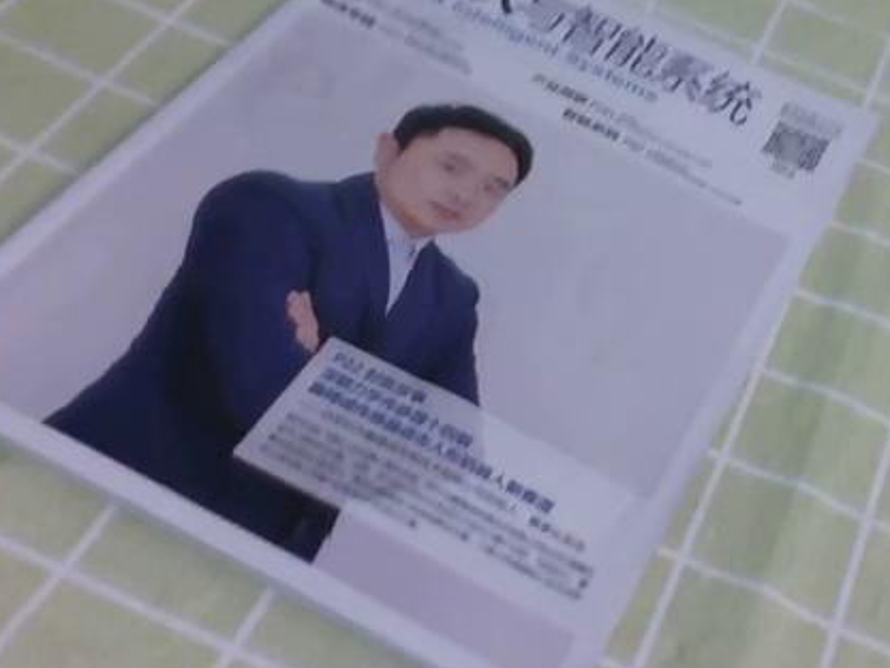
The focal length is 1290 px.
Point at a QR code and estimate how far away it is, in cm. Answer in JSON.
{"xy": [794, 148], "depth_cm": 49.9}
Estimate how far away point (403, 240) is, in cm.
42.6
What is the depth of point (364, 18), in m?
0.487
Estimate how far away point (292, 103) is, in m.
0.452
